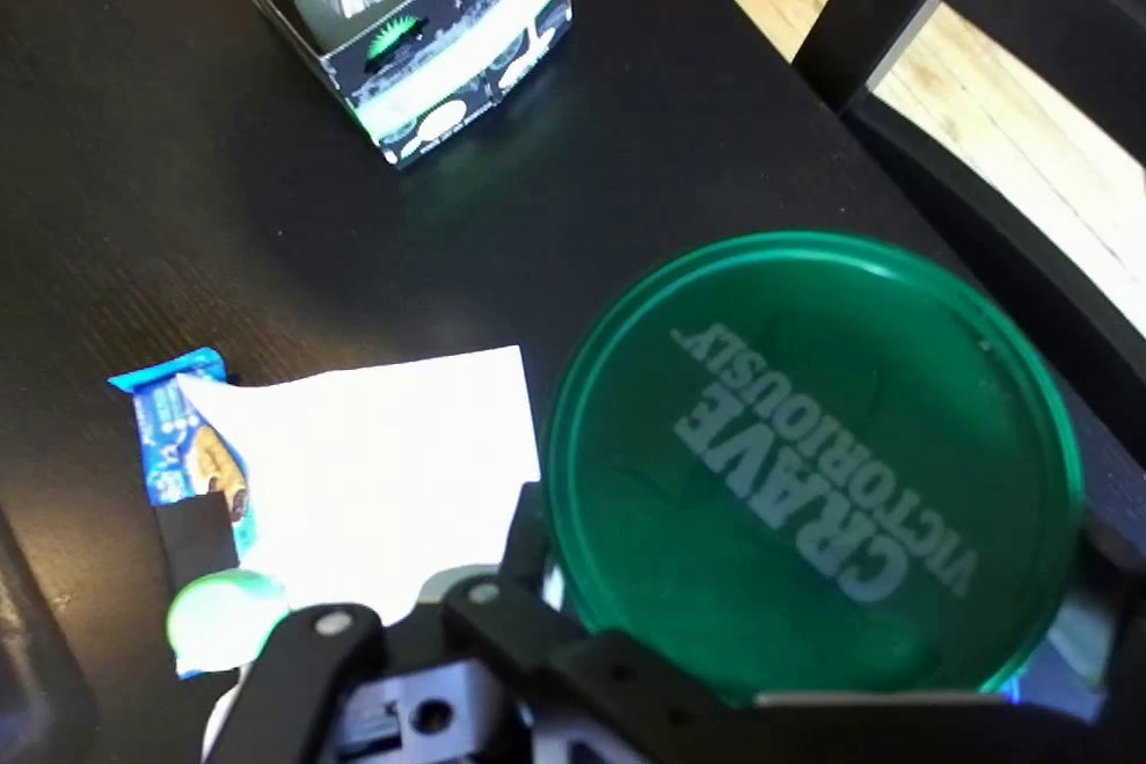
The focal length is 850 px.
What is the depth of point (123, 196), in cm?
40.1
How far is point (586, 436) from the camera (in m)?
0.15
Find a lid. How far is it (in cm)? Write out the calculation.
Pixel: (808, 452)
Opposite edges: (547, 468), (1079, 458)
Span in pixels = sqrt((1079 - 547)^2 + (468 - 458)^2) = 532 px
True span ≈ 8.7 cm
Depth = focal length * true span / span in pixels = 850 * 8.7 / 532 = 13.9 cm
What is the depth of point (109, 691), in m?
0.38
